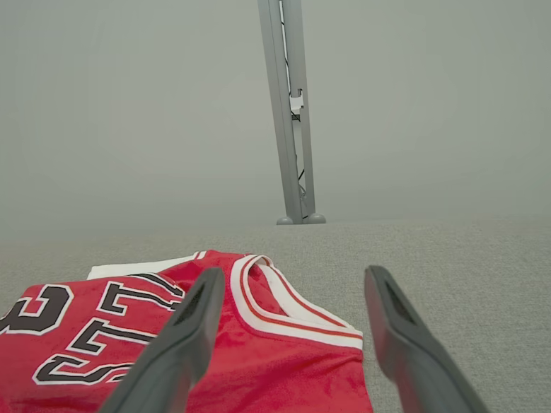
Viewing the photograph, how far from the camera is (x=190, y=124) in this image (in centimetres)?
73.4

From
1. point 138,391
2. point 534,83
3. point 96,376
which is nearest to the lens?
point 138,391

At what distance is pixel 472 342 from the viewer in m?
0.252

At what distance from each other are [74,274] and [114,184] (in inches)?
17.09

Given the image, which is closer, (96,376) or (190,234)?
(96,376)

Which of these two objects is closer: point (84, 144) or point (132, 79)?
point (132, 79)

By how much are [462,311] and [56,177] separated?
2.833 feet

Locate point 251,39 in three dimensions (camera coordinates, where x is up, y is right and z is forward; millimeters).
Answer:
(297, -43, 660)

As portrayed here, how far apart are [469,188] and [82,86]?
80.9 cm

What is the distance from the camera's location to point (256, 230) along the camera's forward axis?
47.7cm

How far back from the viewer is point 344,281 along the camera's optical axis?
1.103ft

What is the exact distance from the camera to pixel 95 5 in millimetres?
669

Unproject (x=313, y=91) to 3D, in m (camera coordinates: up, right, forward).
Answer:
(0.217, 0.073, 0.688)

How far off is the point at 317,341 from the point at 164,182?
63.7 centimetres

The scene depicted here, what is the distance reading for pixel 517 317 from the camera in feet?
0.890

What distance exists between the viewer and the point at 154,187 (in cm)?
79.9

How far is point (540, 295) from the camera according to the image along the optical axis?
294 millimetres

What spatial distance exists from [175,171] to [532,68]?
71.0 cm

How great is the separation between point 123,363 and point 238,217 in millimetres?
579

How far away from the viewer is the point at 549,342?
0.244m

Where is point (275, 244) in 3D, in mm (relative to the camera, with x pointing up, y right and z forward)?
(-47, 0, 432)

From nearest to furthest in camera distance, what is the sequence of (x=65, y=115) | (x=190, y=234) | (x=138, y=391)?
(x=138, y=391)
(x=190, y=234)
(x=65, y=115)

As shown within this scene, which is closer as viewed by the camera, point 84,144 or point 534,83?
point 534,83
